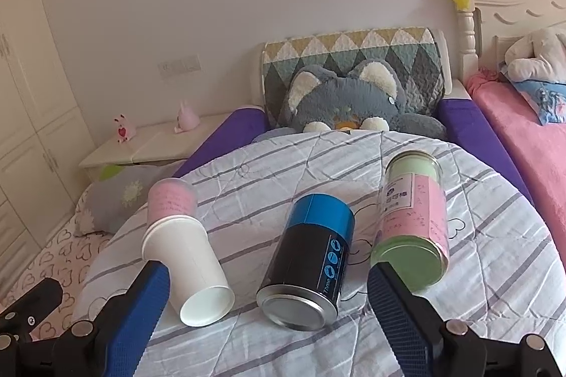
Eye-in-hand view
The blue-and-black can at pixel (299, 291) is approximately 2.3 inches in width.
